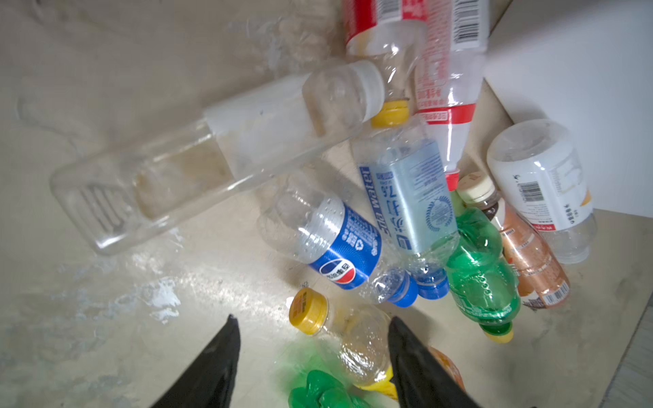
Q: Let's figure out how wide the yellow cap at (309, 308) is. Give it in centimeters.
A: Something like 2.9 centimetres.
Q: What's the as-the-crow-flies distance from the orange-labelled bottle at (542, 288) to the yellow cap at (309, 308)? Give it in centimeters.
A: Close to 25.7 centimetres.
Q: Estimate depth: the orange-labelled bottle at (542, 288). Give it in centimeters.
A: The camera is 24.3 centimetres from the orange-labelled bottle at (542, 288).
